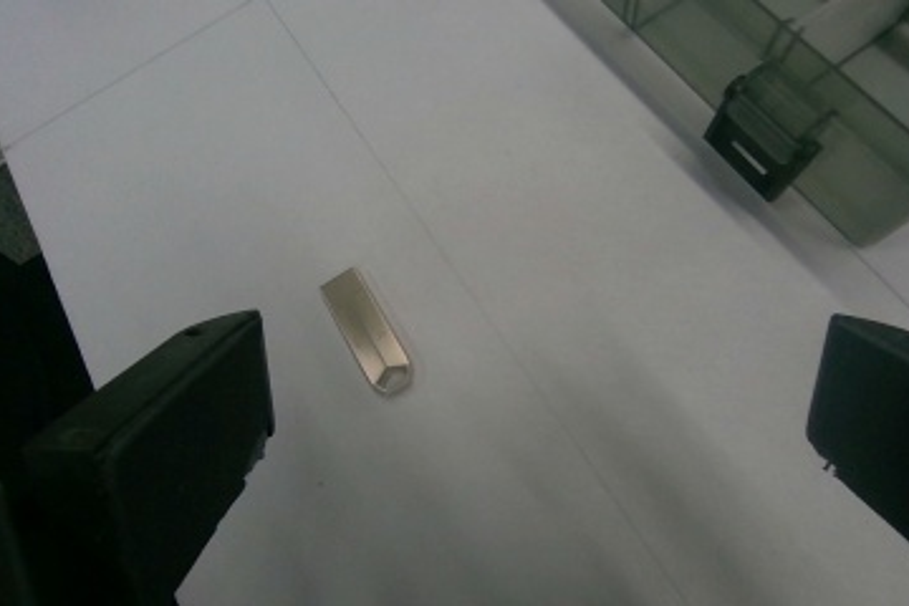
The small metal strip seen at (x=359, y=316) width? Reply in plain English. Close to 1.2 cm.
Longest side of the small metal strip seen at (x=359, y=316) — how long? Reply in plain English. About 3.9 cm.
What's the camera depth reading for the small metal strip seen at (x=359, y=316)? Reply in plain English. Estimated at 15.6 cm.
